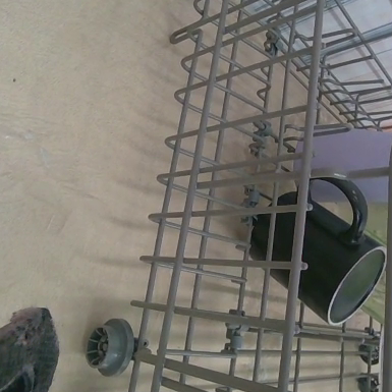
* **camera-to-black mug located at (321, 255) distance:** 0.311 metres
* **sensor-to-spot at (159, 1) distance:** 0.355 metres
* **depth at the spot at (5, 225):** 0.251 metres
* **the spot at (151, 84) depth value:** 0.341 metres
* **the spot at (123, 353) depth estimate:** 0.264 metres
* **the spot at (123, 353) ↔ the black mug located at (321, 255) distance:** 0.163 metres
* **the spot at (373, 376) behind the spot at (357, 131) (depth):** 0.183 metres
